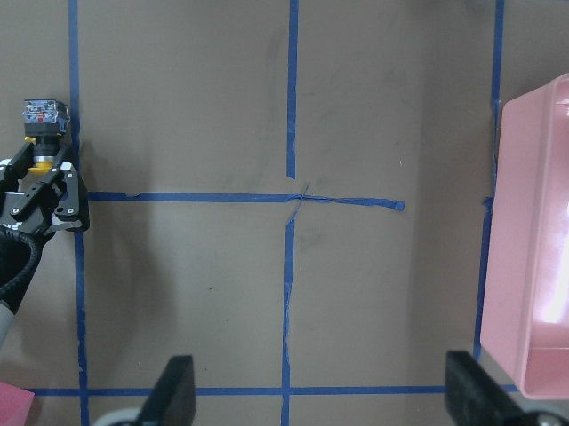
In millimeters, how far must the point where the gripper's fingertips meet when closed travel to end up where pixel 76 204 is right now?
328

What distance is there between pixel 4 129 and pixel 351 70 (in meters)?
0.394

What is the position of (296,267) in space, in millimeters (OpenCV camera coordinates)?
(13, 63, 489)

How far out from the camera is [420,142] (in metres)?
0.480

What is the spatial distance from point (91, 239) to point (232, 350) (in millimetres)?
211

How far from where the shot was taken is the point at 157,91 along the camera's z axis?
1.512ft

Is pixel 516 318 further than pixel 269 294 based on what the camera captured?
No

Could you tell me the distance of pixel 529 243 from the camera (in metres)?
0.411

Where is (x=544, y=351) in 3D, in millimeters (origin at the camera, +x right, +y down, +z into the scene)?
(321, 170, 510)

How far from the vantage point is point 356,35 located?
464mm

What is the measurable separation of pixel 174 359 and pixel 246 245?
1.123 feet

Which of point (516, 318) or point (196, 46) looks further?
point (196, 46)

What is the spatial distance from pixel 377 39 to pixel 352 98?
0.231ft

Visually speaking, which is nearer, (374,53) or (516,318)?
(516,318)

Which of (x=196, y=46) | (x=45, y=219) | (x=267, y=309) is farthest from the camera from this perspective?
(x=267, y=309)

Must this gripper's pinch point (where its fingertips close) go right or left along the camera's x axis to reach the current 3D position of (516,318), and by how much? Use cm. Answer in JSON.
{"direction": "right", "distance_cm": 22.7}

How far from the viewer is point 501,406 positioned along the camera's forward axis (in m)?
0.110

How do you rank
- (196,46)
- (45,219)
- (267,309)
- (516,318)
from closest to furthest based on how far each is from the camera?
(45,219), (516,318), (196,46), (267,309)

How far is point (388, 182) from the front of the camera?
1.585 ft

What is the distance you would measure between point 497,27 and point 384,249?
0.935ft

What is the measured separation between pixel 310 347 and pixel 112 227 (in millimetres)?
274

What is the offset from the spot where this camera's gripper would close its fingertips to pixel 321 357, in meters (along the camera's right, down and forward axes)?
(0.031, 0.116, 0.342)

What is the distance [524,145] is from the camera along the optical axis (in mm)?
430

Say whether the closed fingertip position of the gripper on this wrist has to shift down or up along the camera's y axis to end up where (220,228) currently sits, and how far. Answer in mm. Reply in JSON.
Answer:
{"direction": "up", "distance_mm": 41}

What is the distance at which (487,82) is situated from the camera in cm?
47.6

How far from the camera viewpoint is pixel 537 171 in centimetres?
40.4

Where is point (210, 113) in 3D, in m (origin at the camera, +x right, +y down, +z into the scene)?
(-0.085, -0.115, 0.466)
